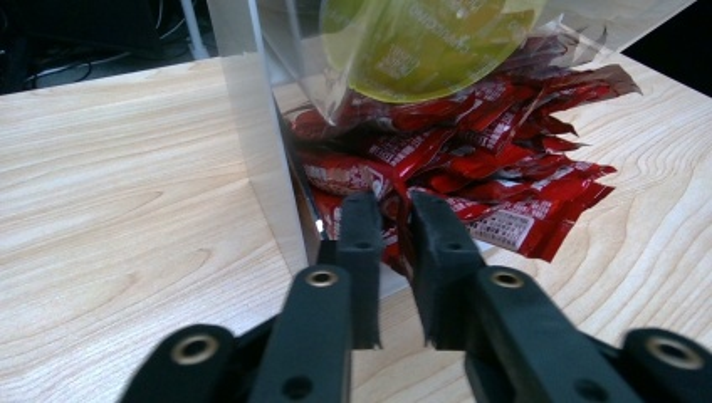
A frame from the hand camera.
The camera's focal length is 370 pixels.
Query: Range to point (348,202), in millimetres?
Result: 98
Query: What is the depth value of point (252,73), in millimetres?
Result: 134
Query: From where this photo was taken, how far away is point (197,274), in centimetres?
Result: 21.4
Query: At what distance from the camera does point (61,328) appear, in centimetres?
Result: 18.9
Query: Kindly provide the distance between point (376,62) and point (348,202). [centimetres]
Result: 3.6
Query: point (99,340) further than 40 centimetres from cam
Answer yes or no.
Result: No
